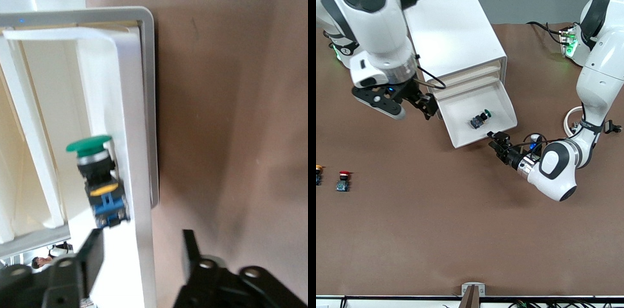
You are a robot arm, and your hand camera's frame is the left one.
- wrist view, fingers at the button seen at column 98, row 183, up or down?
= up
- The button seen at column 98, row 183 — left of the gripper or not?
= yes
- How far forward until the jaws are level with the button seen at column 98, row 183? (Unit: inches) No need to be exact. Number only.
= 2
